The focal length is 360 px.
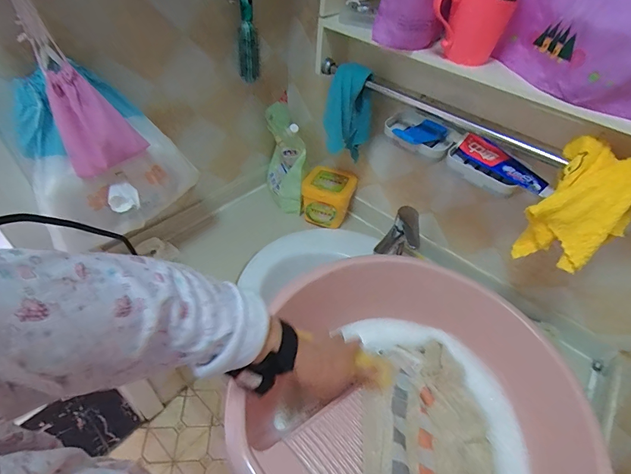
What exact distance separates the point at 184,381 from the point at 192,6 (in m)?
1.207

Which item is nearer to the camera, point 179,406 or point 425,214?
point 425,214

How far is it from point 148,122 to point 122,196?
0.133m

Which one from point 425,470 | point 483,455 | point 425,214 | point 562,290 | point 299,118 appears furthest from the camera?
point 299,118

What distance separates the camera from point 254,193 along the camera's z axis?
100.3cm

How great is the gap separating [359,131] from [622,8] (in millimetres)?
440

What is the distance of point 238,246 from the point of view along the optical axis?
98.4cm

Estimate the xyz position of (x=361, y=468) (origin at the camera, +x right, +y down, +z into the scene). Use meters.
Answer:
(0.058, 0.288, 0.452)

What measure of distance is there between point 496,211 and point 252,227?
0.609 meters

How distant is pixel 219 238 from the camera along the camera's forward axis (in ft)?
3.136

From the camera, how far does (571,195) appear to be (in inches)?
19.09

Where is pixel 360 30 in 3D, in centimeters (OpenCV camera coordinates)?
(8.1, -37.4, 65.5)

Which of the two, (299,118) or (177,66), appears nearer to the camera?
(177,66)

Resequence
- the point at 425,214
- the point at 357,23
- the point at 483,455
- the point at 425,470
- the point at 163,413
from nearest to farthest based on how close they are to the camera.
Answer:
the point at 425,470, the point at 483,455, the point at 357,23, the point at 425,214, the point at 163,413

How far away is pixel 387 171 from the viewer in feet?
2.783

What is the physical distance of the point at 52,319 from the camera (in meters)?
0.225

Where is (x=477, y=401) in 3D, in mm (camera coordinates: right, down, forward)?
(265, 269, 593)

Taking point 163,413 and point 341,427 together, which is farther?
point 163,413

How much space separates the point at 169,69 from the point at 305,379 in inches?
24.18

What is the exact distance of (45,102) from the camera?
0.475 meters

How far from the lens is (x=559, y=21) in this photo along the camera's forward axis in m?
0.475

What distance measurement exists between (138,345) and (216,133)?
66.2 cm

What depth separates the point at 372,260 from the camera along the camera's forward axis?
23.81 inches
